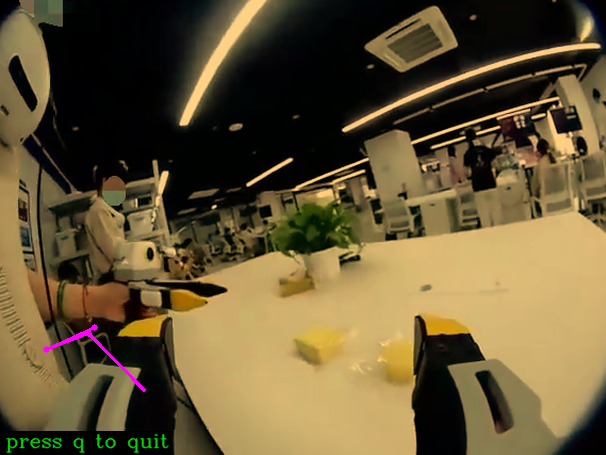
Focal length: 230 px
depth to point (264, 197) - 5.6 metres.
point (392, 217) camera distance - 3.5 metres.
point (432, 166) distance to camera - 5.2 metres.
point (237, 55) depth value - 1.7 metres.
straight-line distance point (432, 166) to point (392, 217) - 3.0 metres.
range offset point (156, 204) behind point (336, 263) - 1.2 metres.
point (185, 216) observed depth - 5.3 metres.
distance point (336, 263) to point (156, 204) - 2.2 metres.
